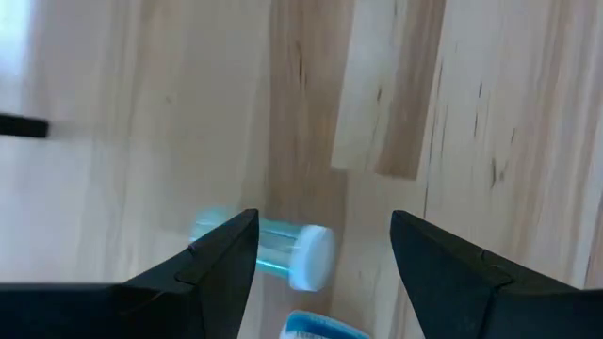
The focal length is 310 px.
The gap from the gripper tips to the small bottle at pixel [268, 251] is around 4 cm.
